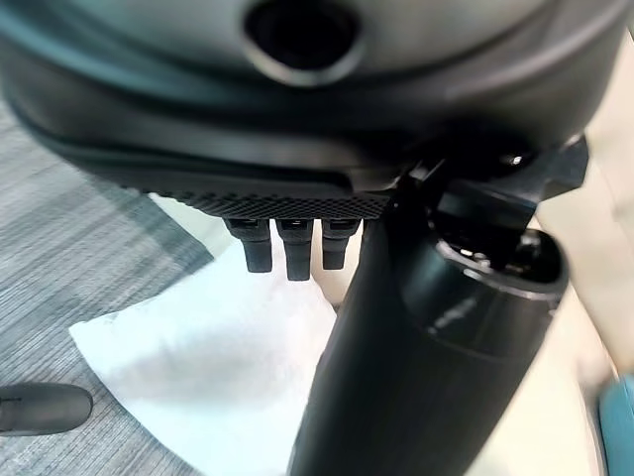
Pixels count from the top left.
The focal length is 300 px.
Depth reading at pixel x=403, y=265 (centimetres)?
Answer: about 6.4 centimeters
I want to know how far pixel x=57, y=190 is from the camera. Use centimetres.
Answer: about 57.2 centimeters
How far off is pixel x=595, y=60 from pixel x=431, y=344 (centimetres)?
Answer: about 5.6 centimeters
